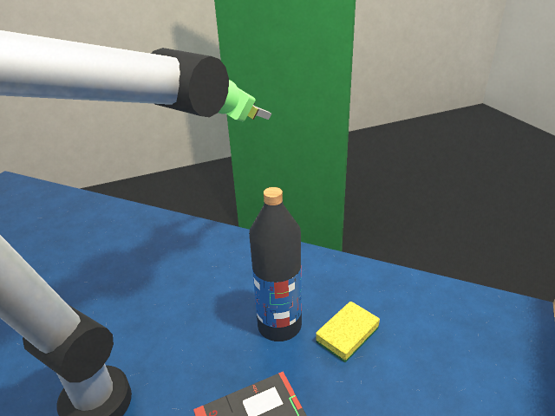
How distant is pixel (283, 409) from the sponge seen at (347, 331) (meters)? Roughly 0.231 meters.
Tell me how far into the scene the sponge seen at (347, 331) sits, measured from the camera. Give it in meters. Roughly 0.830 meters.
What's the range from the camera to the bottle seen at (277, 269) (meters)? Roughly 0.749 meters.
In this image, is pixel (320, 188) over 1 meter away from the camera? Yep.
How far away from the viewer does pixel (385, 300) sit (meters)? Roughly 0.928 meters.
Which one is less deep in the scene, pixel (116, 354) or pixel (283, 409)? Pixel (283, 409).
